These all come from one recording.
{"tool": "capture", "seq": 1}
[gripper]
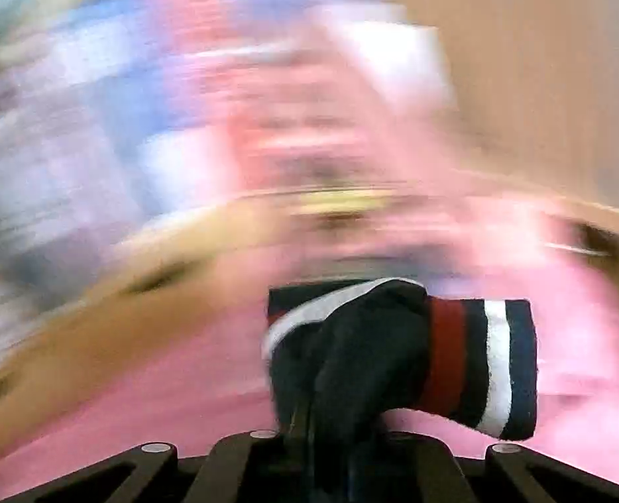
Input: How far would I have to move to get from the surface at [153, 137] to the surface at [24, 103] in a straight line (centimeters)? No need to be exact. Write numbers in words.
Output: Twelve centimetres
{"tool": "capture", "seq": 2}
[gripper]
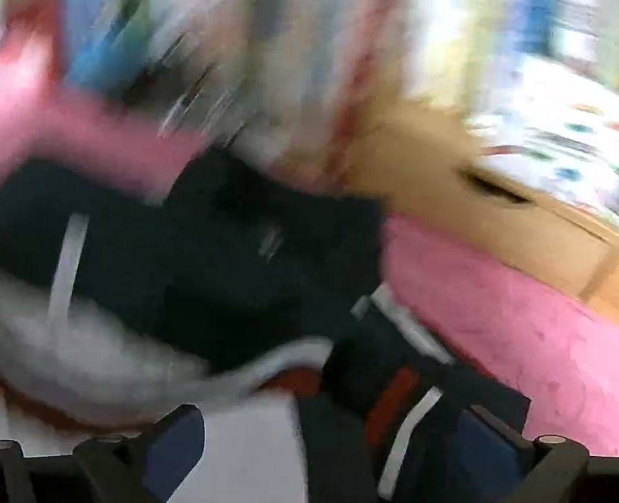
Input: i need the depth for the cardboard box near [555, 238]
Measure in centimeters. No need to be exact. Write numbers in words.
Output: Thirty-six centimetres
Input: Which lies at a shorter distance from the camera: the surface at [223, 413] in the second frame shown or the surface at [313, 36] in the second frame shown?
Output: The surface at [223, 413] in the second frame shown
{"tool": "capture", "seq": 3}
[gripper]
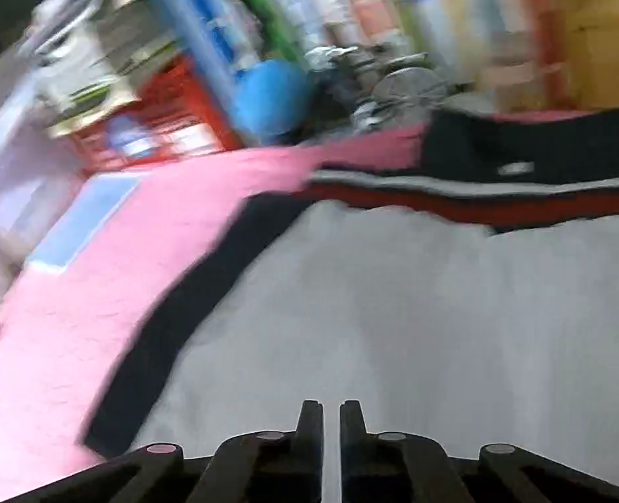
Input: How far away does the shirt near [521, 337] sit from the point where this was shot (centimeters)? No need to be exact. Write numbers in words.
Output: Twenty-five centimetres
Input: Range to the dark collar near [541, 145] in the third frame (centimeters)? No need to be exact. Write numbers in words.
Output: Thirty-four centimetres
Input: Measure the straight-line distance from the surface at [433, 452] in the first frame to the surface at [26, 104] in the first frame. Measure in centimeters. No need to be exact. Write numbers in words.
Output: Forty centimetres
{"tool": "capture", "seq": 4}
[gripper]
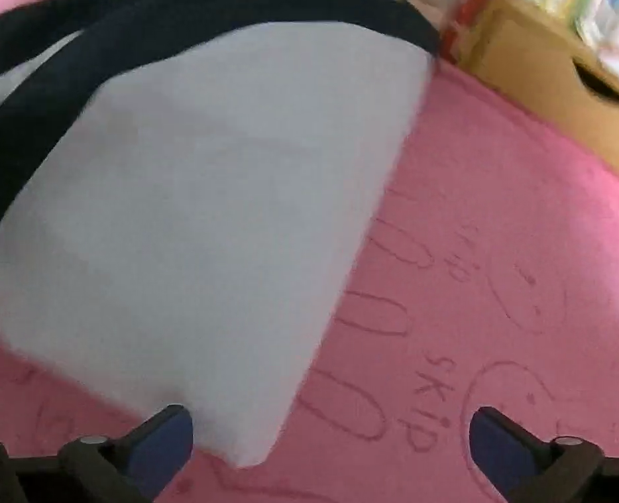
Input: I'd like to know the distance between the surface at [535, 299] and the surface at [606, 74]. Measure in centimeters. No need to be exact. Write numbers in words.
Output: Twenty-four centimetres
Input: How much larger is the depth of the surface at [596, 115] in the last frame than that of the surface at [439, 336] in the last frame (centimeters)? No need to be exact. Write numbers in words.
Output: Sixteen centimetres
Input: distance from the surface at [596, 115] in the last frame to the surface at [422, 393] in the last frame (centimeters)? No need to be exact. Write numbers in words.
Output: Thirty-two centimetres
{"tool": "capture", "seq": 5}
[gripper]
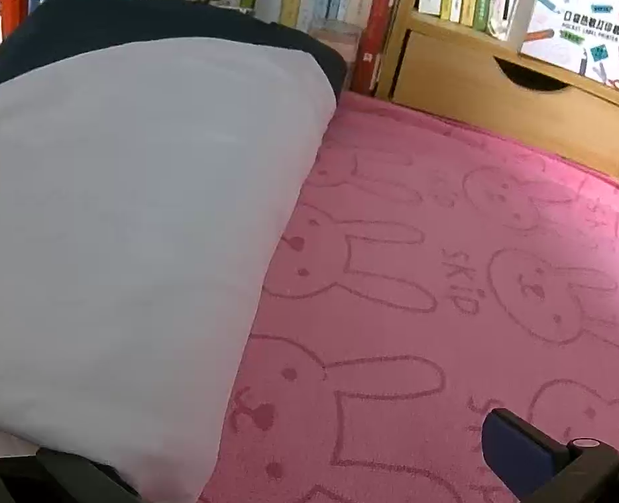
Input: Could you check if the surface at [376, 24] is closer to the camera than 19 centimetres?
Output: No
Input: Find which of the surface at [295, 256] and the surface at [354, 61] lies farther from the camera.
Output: The surface at [354, 61]
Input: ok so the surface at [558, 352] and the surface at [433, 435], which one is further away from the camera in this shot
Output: The surface at [558, 352]
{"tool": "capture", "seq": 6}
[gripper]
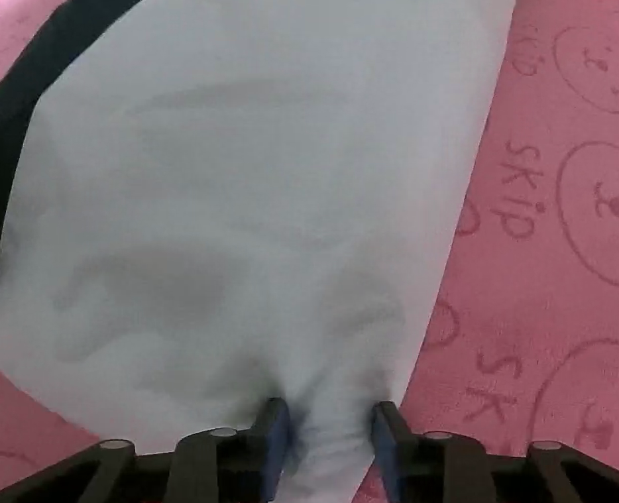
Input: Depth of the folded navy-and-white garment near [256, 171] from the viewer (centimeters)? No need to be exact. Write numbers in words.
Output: Sixteen centimetres
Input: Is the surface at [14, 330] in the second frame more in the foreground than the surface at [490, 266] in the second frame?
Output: Yes
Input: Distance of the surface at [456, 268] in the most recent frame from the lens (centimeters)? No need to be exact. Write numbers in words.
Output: Eighteen centimetres
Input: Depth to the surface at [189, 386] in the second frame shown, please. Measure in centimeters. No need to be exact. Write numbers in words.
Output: Twenty-eight centimetres
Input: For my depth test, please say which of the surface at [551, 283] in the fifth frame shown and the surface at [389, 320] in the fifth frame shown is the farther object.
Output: The surface at [551, 283] in the fifth frame shown
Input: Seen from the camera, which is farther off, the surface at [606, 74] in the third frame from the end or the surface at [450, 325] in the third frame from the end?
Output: The surface at [606, 74] in the third frame from the end
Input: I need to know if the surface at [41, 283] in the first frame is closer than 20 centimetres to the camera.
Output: No
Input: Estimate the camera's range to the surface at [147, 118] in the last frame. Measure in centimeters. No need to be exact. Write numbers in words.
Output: Seventeen centimetres
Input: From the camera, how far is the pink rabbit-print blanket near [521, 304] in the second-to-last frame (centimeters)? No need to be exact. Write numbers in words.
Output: Twenty-two centimetres
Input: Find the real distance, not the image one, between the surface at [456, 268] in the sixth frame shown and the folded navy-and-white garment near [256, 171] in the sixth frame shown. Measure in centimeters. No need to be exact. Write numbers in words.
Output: Eight centimetres
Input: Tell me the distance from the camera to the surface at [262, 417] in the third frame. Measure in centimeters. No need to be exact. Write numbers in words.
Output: Thirty centimetres
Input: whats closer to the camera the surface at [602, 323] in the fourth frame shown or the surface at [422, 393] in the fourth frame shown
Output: The surface at [422, 393] in the fourth frame shown
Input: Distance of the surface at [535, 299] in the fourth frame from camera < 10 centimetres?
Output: No
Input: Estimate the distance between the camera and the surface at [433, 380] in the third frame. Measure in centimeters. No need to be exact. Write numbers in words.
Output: Twenty-six centimetres
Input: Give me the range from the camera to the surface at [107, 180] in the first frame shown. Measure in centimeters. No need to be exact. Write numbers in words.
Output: Thirty-nine centimetres
